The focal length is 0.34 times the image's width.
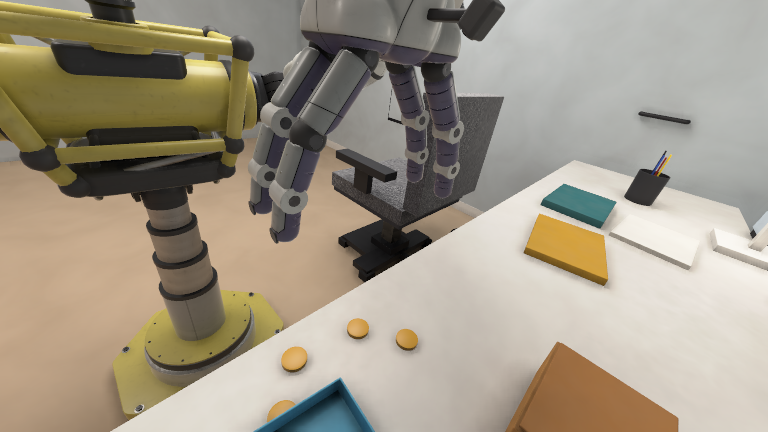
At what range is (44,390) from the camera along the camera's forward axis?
0.987m

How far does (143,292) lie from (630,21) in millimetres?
2881

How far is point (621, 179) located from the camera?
1508mm

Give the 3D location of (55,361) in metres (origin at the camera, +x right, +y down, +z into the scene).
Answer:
(-1.242, 0.550, 1.071)

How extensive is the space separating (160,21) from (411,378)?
3.631m

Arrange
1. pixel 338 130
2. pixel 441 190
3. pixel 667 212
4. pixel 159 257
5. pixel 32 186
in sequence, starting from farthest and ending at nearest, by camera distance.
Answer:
pixel 338 130 > pixel 32 186 > pixel 667 212 > pixel 159 257 > pixel 441 190

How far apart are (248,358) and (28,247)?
2.068 metres

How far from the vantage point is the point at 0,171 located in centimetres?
218.0

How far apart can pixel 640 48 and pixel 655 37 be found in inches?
2.59

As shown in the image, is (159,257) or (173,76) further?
(159,257)

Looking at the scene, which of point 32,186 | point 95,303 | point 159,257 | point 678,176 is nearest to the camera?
point 159,257

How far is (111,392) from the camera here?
39.66 inches

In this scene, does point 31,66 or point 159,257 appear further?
point 159,257

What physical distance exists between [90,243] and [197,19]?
2375 millimetres

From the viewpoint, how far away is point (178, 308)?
95.5cm

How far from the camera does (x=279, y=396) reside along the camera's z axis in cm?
38.7

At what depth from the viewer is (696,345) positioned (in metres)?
0.563

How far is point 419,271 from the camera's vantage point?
650 mm

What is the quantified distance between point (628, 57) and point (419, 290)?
1.905 metres

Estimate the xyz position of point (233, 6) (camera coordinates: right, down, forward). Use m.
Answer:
(-1.554, -2.163, 2.927)

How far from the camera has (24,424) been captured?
901 millimetres

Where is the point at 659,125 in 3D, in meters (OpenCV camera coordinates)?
(1.511, -0.496, 1.555)
